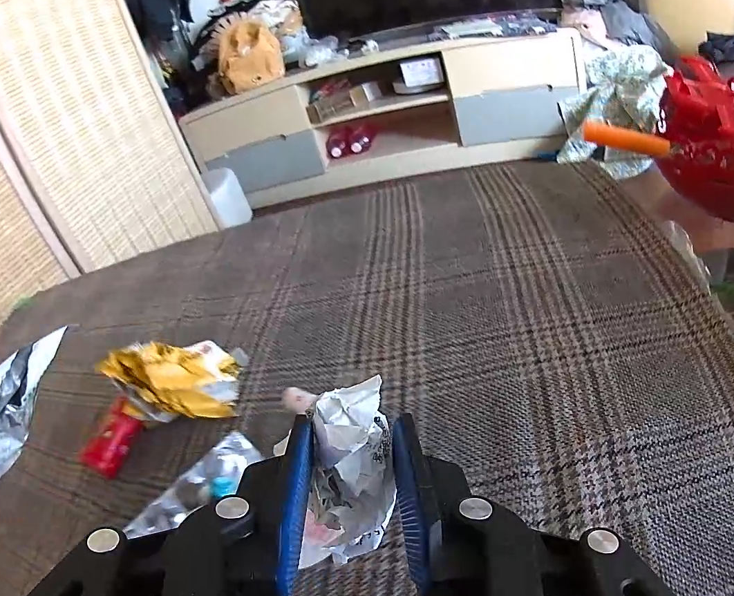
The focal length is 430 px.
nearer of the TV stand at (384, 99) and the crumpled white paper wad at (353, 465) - The crumpled white paper wad
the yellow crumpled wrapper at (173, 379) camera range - 260 millimeters
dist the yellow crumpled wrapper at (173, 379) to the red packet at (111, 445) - 78 millimeters
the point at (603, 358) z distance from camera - 239 millimeters
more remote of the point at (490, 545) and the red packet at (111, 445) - The red packet at (111, 445)
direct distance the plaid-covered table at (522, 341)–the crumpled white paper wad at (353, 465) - 188 millimeters
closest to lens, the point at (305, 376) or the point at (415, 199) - The point at (305, 376)
